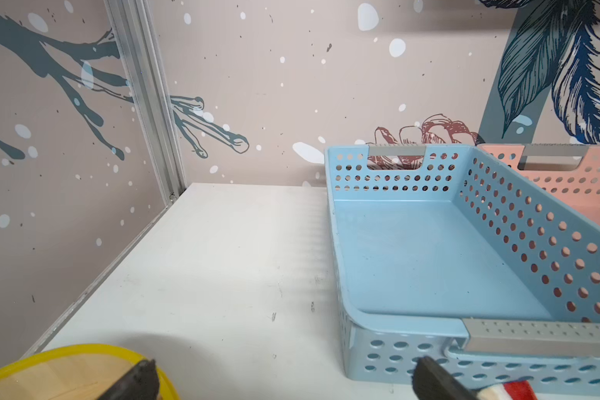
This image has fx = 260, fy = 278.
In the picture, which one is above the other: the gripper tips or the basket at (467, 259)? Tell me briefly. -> In the picture, the basket at (467, 259) is above the gripper tips.
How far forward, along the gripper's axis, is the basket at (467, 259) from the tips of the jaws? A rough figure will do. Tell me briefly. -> About 18 cm along the axis.
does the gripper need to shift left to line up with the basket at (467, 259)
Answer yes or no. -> No
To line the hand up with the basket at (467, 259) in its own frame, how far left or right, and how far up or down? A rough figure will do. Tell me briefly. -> It's 21 cm right and 8 cm down.
